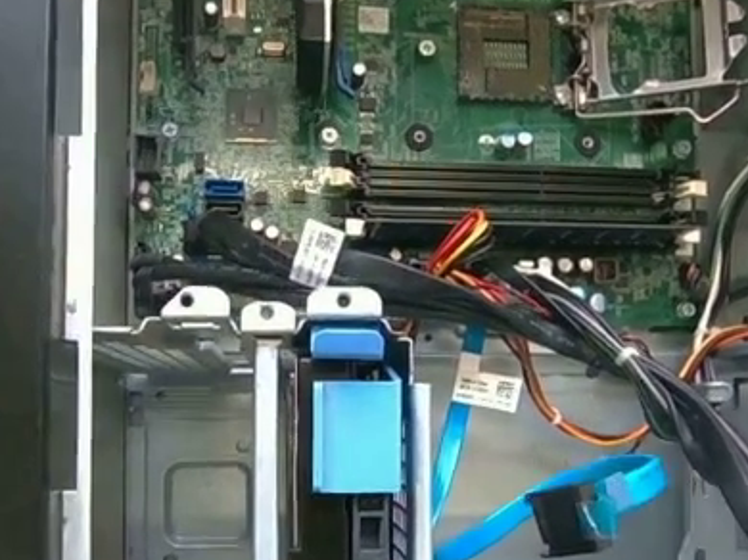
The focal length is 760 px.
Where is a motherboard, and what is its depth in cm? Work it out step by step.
Position in the image: (350, 71)
Edges: (133, 123), (693, 123)
Size in the image = 693 - 133 = 560 px
Real size: about 24.3 cm
Distance = focal length * real size / size in the image = 760 * 24.3 / 560 = 33.0 cm
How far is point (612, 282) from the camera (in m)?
0.331
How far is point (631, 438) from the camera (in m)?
0.322
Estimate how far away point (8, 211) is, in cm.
15.6
